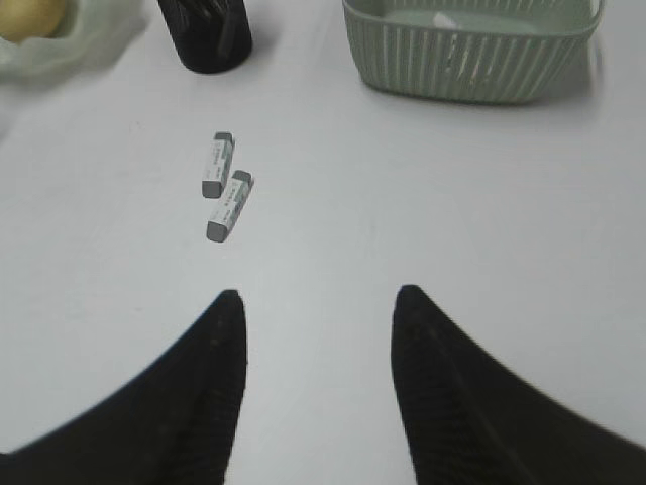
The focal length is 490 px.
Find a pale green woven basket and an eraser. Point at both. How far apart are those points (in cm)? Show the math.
Pale green woven basket: pixel (476, 51), depth: about 37.4 cm
Eraser: pixel (218, 164), depth: about 40.7 cm
Gap across the image: about 21.7 cm
Depth gap = 40.7 - 37.4 = 3.3 cm
Distance = sqrt(gap across the image^2 + depth gap^2) = sqrt(21.7^2 + 3.3^2) = 21.9 cm
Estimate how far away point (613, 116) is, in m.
0.418
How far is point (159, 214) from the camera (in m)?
0.393
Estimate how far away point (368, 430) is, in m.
0.304
